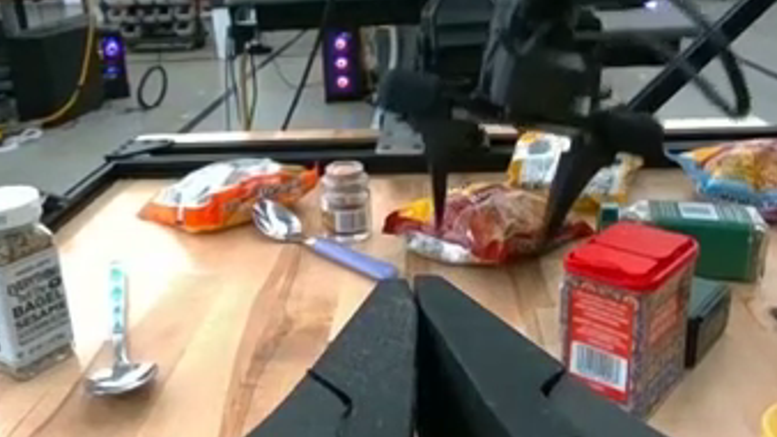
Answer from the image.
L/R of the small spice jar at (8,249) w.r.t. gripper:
left
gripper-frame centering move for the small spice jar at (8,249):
20 cm left / 13 cm down
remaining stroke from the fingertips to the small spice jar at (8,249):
29 cm
